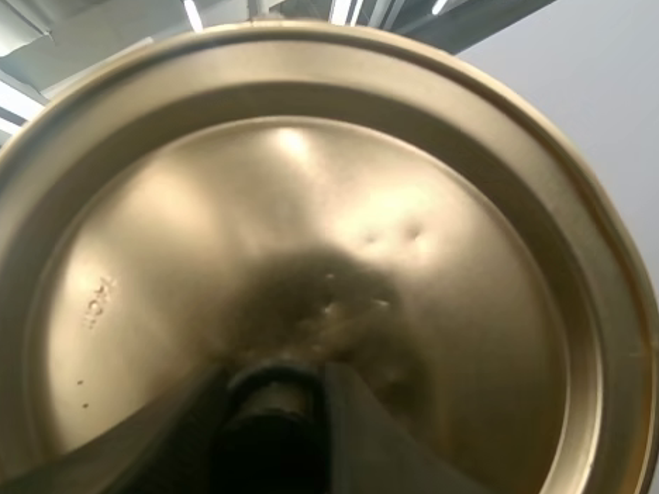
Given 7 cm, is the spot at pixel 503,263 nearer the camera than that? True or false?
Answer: false
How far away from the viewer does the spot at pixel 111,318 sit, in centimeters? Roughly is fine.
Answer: 15 cm
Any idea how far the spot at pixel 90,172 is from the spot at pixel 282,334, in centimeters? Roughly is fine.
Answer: 7 cm
